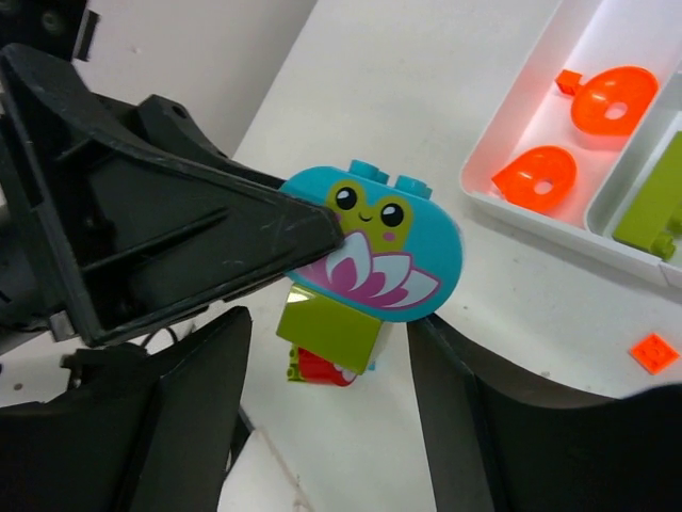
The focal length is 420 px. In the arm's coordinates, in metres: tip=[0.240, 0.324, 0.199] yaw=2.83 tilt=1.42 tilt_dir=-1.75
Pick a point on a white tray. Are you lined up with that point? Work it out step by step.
White tray: pixel (586, 36)
Where the gripper would land if it went straight down: (328, 313)
Offset right in the image: about 0.104 m
Offset up in the image: about 0.230 m
Image right, in the arm's axes = (cos(yaw), sin(yaw)) = (cos(2.83), sin(2.83)) = (-0.952, 0.307)
Image up, in the arm's axes = (-sin(yaw), cos(yaw)) = (-0.307, -0.952)
Move = offset right * image right + offset up * image up = 0.104 * (-0.952, 0.307) + 0.230 * (-0.307, -0.952) = (-0.170, -0.187) m
Goal = tip + move = (0.240, 0.324) + (-0.170, -0.187) = (0.070, 0.137) m
Length of the move = sqrt((-0.170)^2 + (-0.187)^2) = 0.253 m
Lined up (within 0.02 m)? 0.253 >= 0.02, so no
